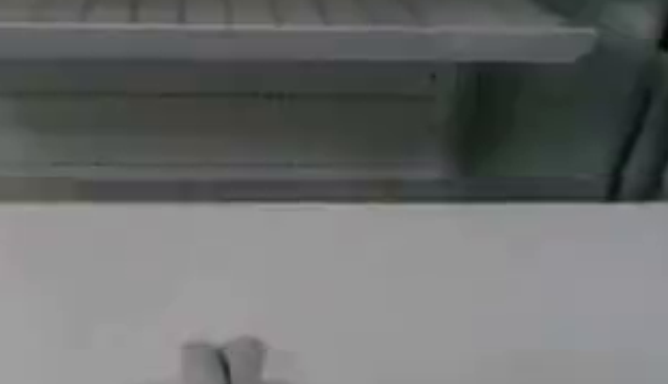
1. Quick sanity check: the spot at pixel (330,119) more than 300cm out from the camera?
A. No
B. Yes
A
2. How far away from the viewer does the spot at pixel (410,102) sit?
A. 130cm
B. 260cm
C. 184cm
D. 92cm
A
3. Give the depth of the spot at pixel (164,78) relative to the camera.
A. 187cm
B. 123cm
B
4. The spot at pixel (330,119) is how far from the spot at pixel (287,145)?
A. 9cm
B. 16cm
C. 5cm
A
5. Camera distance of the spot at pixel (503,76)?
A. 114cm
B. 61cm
A
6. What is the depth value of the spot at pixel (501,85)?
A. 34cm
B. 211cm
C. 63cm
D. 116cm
D
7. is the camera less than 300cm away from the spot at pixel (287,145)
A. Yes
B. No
A
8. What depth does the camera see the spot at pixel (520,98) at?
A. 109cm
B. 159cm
A
